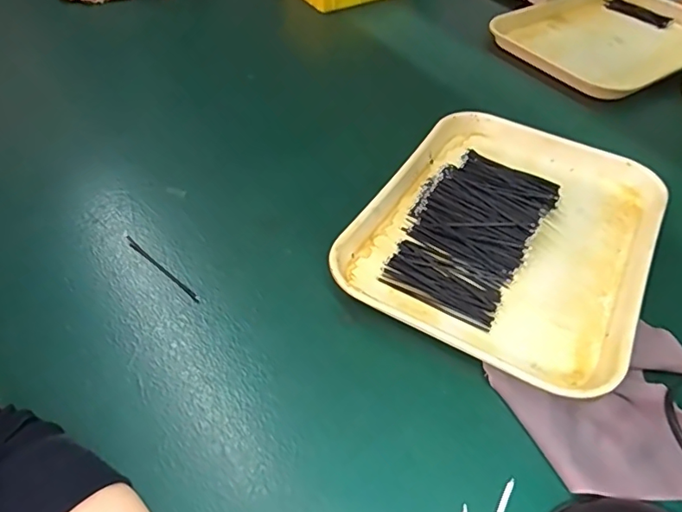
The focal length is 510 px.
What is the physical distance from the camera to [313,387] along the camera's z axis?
35.5 cm

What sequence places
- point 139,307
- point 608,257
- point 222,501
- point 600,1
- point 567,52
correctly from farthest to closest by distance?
point 600,1, point 567,52, point 608,257, point 139,307, point 222,501

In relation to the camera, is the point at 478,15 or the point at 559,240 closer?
the point at 559,240

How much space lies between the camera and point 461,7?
80.1cm

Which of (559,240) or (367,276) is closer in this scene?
(367,276)

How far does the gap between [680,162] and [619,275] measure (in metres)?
0.326

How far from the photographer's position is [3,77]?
78.8 cm

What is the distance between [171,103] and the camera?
2.937 feet

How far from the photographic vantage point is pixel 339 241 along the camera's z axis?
41.7 cm

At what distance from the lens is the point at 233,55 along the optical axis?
2.970ft

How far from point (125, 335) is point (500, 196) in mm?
342

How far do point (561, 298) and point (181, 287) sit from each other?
305 millimetres

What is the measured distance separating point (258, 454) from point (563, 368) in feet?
0.727

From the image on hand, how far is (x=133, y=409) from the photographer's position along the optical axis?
13.24 inches

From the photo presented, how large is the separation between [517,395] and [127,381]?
0.271 metres

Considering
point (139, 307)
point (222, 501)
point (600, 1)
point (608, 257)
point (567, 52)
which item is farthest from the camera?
point (600, 1)

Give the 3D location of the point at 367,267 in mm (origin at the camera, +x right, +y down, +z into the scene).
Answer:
(22, 10, 429)

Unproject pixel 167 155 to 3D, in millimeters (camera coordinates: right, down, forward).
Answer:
(-325, -188, 943)

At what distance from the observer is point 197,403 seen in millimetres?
341

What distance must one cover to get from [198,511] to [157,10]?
2.533 ft

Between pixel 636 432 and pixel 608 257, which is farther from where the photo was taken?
pixel 608 257

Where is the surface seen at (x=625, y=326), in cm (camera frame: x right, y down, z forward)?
(20.8, 5.2, 38.1)

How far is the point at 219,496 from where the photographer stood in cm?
30.2
